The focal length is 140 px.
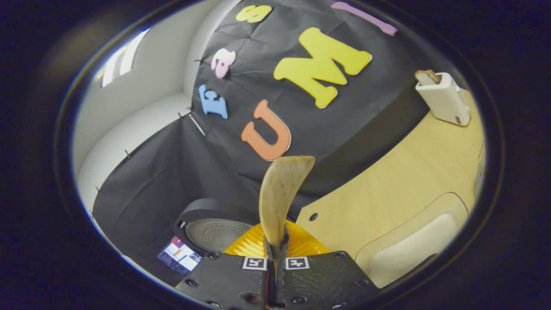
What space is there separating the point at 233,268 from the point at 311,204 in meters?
0.784

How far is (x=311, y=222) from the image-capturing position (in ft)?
1.944

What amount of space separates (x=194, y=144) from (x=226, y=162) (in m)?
0.356

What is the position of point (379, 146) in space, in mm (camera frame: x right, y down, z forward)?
(453, -57, 499)

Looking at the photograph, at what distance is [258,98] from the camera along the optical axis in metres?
0.685

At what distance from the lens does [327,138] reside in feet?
1.977

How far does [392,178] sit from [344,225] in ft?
0.816

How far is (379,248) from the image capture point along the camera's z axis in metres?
0.201

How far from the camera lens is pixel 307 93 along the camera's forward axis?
1.797 feet

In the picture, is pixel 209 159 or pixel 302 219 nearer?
pixel 302 219

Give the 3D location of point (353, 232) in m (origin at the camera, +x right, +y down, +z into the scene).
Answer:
(0.245, 0.266, 0.327)

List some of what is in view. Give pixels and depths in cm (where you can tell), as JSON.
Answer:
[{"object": "white toaster", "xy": [444, 99]}, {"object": "wooden spoon", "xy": [282, 190]}, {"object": "wooden table", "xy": [387, 190], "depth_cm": 33.9}]

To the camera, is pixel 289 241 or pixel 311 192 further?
pixel 311 192

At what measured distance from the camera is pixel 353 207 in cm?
43.8

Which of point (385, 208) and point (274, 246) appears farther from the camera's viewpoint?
point (385, 208)

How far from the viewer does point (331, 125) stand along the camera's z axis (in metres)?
0.566

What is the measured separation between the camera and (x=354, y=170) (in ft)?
2.012

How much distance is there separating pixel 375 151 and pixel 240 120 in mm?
746
